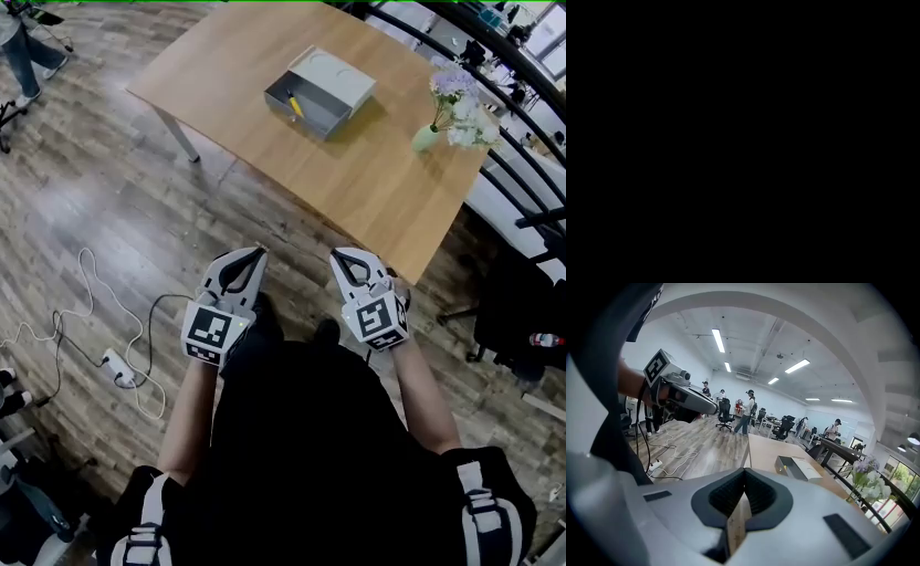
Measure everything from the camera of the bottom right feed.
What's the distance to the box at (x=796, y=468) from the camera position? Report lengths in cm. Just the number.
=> 49.9
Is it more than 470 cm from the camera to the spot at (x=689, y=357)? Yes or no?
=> No.
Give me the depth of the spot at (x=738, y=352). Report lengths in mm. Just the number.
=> 3089
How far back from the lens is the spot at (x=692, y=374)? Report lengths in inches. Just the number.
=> 123.9
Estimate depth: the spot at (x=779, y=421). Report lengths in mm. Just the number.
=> 3162
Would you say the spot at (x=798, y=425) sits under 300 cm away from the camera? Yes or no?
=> No.
